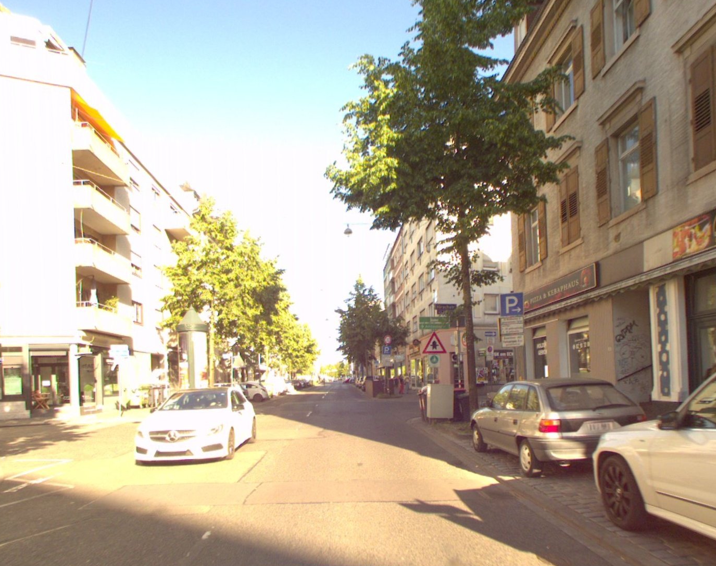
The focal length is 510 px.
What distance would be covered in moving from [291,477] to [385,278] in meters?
64.6

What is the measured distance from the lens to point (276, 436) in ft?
43.2

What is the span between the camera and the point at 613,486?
190 inches

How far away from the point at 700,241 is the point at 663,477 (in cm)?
744

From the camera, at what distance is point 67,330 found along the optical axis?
2306cm

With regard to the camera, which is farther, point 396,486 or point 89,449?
point 89,449

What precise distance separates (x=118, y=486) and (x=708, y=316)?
11158 mm

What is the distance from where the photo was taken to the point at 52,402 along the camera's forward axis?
27.1 meters

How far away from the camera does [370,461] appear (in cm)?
879

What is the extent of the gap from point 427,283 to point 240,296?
53.4 ft

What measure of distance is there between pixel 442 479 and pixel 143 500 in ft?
14.1

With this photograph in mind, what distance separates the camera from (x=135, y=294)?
30.7m

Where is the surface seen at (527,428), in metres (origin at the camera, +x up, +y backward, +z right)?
(-2.09, -7.19, 2.44)

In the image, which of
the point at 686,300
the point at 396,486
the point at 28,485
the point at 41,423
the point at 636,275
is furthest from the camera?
the point at 41,423

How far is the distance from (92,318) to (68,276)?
2.25 meters

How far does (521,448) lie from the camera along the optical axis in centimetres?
747

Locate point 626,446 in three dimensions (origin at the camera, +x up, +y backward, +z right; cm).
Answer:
(-150, -462, 248)

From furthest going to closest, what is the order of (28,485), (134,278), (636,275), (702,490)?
(134,278)
(636,275)
(28,485)
(702,490)

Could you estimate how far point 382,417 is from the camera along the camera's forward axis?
18435mm

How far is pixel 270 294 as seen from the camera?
28.1 m

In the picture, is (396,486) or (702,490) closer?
(702,490)

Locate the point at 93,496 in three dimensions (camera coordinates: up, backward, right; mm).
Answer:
(-2885, -6421, -3672)

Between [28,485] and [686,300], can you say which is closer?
[28,485]
